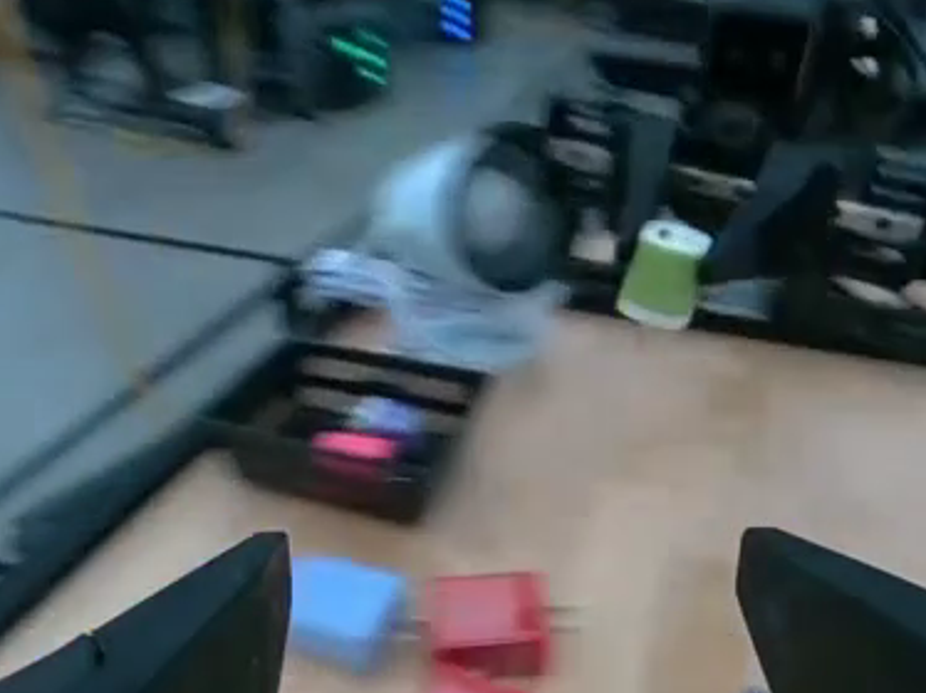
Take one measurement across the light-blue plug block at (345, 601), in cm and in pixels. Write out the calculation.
True size ≈ 4.9 cm
Endpoints: (329, 661), (356, 563)
Size in pixels = √((356 − 329)² + (661 − 563)²) = 102 px
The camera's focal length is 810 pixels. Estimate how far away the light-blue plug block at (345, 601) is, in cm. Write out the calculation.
Depth = focal length × true size ÷ size in pixels = 810 × 4.9 ÷ 102 = 38.9 cm
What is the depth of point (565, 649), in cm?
39.2
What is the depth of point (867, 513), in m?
0.476
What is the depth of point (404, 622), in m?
0.404
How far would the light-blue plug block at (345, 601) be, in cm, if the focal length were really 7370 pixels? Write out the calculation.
Depth = focal length × true size ÷ size in pixels = 7370 × 4.9 ÷ 102 = 354.0 cm
